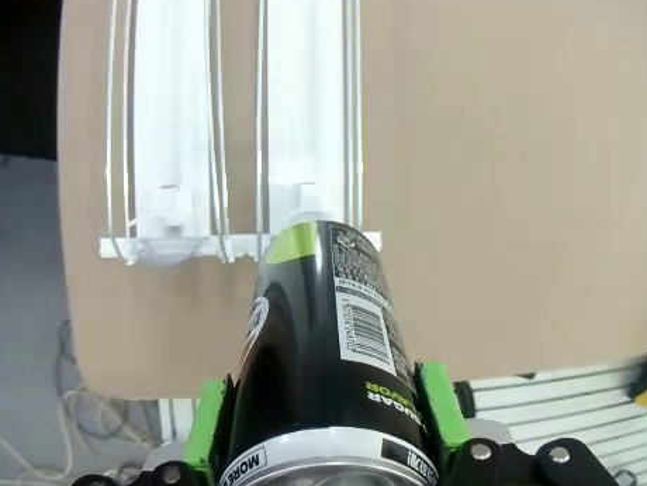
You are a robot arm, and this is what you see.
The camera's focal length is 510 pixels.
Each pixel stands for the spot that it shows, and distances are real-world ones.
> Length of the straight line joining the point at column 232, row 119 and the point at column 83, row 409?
Roughly 127.2 cm
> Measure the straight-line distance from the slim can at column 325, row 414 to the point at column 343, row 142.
Roughly 35.0 cm
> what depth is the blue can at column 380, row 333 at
I'd need a view that shows the blue can, and this one doesn't.
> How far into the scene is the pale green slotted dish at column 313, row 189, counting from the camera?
I can't answer that: there isn't a pale green slotted dish in the photo.
